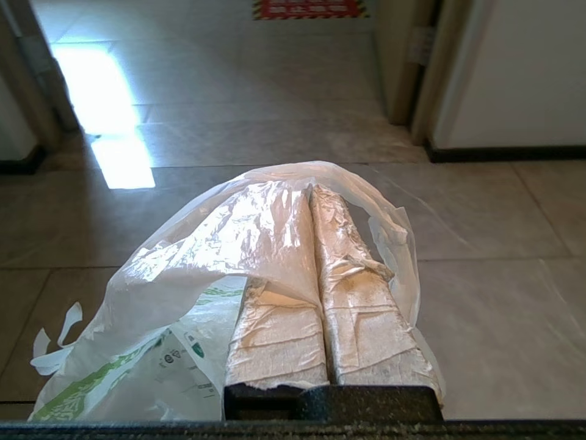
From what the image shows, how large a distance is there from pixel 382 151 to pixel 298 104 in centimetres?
37.9

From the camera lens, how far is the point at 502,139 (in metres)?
1.16

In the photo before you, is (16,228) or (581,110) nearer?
(16,228)

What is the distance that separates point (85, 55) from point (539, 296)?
6.265 feet

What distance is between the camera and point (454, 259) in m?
0.94

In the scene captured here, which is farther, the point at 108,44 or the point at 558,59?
the point at 108,44

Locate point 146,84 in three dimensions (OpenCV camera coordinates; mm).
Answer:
(-578, -535, 1526)

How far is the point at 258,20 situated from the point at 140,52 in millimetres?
640

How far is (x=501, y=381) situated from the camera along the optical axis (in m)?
0.74

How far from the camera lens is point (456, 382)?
0.73m

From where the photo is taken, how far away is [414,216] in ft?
3.38

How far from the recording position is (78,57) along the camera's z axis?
67.05 inches

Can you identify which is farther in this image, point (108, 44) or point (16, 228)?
point (108, 44)

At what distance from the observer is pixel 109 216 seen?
3.332 feet

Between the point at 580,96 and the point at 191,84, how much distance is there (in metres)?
1.26

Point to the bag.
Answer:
(185, 286)

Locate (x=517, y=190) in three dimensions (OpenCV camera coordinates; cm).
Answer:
(60.9, -8.1, 110.7)

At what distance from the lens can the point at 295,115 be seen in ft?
4.47
